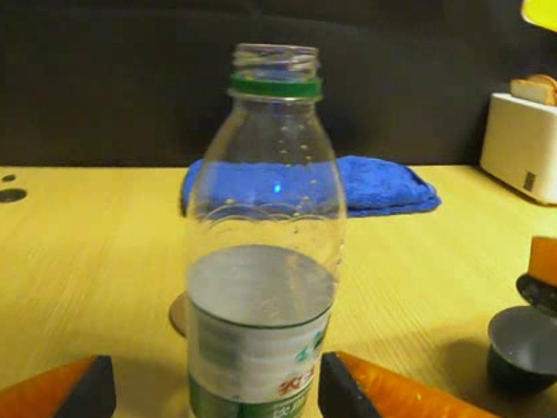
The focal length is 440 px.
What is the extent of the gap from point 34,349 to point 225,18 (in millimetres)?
473

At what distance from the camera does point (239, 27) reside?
511 mm

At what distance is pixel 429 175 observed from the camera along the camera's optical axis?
2.272 ft

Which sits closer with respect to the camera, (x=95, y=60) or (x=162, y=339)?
(x=162, y=339)

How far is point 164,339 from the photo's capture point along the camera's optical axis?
0.29 m

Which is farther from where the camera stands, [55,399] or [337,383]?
[337,383]

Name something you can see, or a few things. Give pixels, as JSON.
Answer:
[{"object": "open teacup", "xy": [536, 349]}]

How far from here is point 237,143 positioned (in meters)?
0.14

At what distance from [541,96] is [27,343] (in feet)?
2.58

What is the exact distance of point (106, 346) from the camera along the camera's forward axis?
27.5cm

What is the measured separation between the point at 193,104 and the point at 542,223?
1.751 ft

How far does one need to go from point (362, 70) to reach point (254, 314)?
53.0 cm

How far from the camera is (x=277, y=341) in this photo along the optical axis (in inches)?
5.99

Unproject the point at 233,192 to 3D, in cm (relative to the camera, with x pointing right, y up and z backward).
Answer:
(-1.4, 0.6, -13.8)

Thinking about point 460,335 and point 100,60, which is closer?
point 460,335

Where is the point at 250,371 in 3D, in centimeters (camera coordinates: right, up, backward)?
(-0.9, -7.3, -15.9)

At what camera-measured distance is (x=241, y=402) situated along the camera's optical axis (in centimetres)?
16.7

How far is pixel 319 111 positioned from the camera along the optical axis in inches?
24.16
